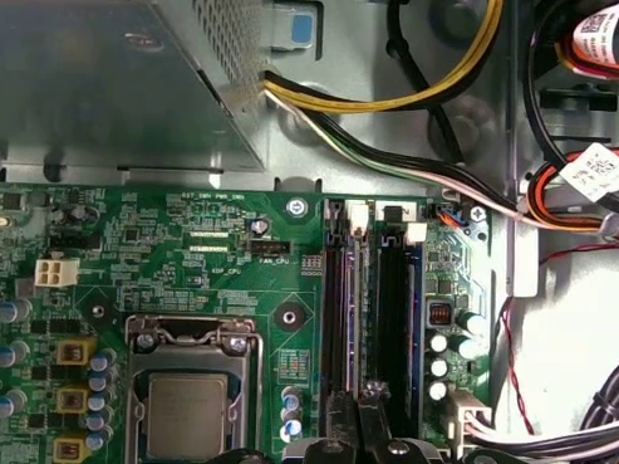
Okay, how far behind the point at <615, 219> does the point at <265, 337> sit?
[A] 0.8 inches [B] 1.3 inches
[B] 1.3 inches
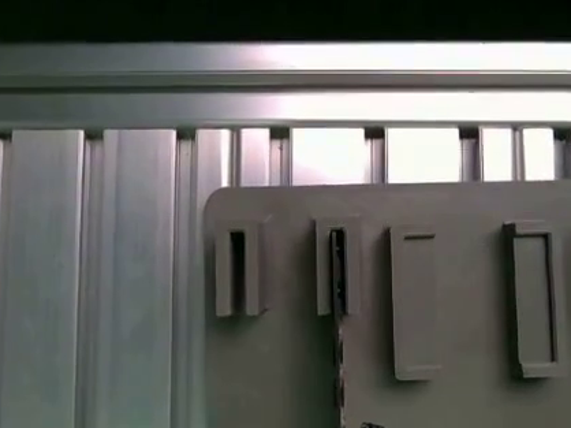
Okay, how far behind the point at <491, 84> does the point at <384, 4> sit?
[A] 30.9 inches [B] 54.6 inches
[A] 30.9 inches
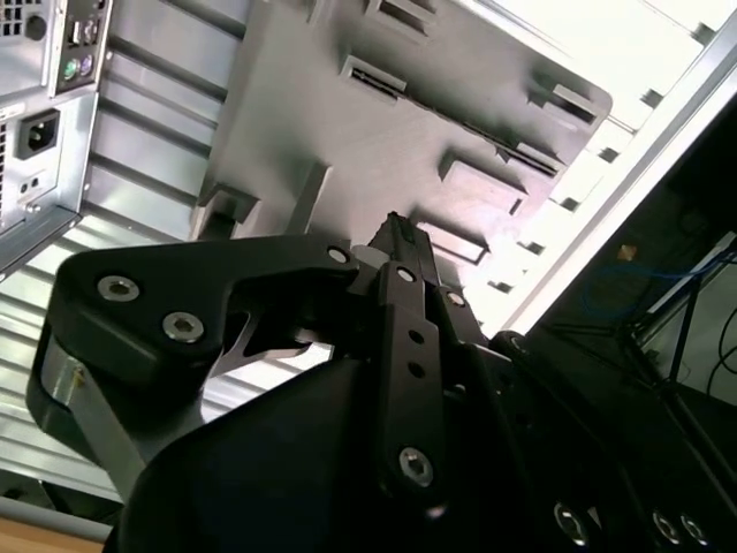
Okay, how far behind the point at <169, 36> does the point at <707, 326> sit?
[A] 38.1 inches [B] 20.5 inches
[A] 38.1 inches
